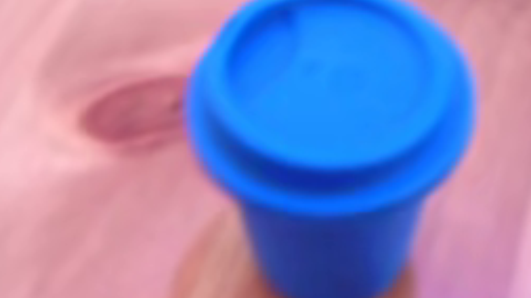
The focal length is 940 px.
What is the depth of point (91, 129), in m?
0.17
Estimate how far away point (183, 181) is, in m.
0.16
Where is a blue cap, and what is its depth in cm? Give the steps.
Pixel: (330, 95)
Opposite edges: (187, 97), (473, 97)
Size in the image = 473 - 187 = 286 px
Actual size ≈ 3.6 cm
Distance = focal length * actual size / size in the image = 940 * 3.6 / 286 = 11.8 cm
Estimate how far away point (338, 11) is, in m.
0.12
